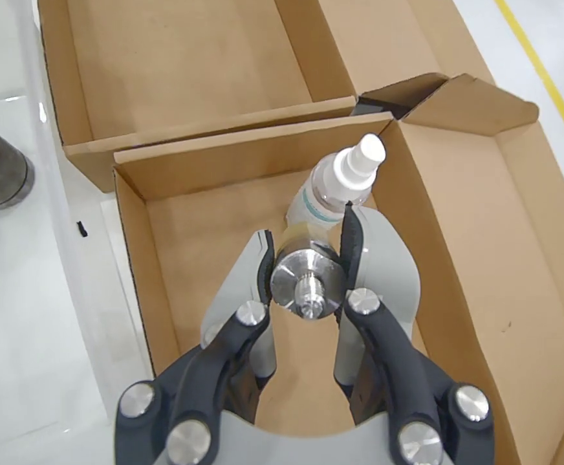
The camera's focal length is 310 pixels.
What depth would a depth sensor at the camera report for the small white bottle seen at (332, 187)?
18.0 centimeters, roughly.
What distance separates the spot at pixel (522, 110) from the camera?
The spot at pixel (522, 110) sits about 31.4 centimeters away.
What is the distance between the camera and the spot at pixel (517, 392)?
I'd say 21.9 centimeters.
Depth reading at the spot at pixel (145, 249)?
22.8 centimeters, roughly.
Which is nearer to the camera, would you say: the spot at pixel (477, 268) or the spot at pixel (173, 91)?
The spot at pixel (477, 268) is nearer.
